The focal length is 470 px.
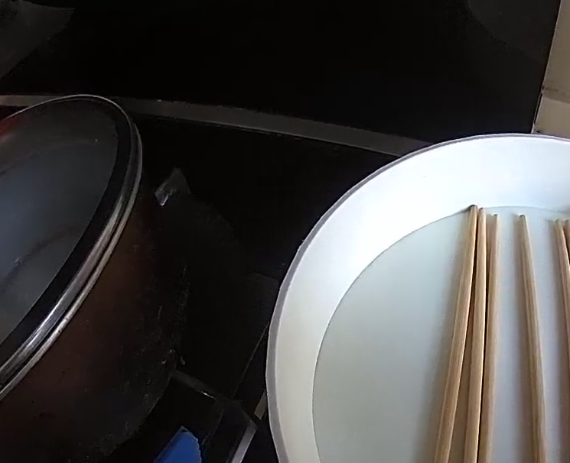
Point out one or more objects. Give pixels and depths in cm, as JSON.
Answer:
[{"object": "shallow round white basin", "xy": [296, 280], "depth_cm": 22.1}]

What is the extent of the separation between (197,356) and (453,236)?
0.172 m

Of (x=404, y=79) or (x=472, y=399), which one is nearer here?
(x=472, y=399)

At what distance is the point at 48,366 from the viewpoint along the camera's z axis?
0.145 m

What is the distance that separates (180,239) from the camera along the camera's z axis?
30.3cm

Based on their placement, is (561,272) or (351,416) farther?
(561,272)

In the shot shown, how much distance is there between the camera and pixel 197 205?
321 mm

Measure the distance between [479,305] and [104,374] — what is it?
7.82 inches

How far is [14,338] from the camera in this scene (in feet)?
0.438

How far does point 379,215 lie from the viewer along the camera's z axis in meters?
0.268

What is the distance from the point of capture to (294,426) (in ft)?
0.637

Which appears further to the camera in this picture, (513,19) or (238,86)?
(238,86)

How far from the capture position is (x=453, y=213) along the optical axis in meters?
0.295

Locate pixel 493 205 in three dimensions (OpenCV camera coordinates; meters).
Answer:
(0.138, -0.020, 0.291)

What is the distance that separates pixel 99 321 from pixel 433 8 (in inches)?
10.62

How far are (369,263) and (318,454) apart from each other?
12.0cm

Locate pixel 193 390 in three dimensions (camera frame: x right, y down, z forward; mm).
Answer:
(-48, 76, 221)

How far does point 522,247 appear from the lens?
0.267 meters
